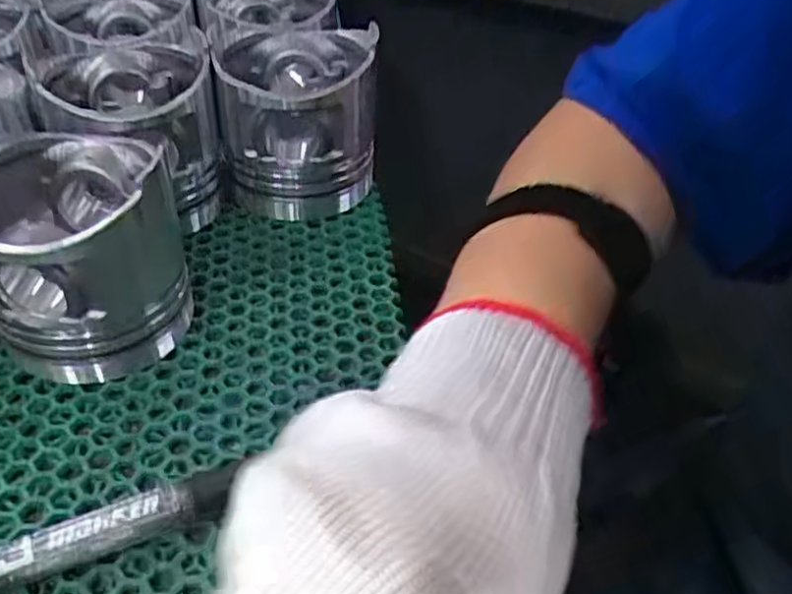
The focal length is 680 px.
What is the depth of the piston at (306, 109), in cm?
40.4
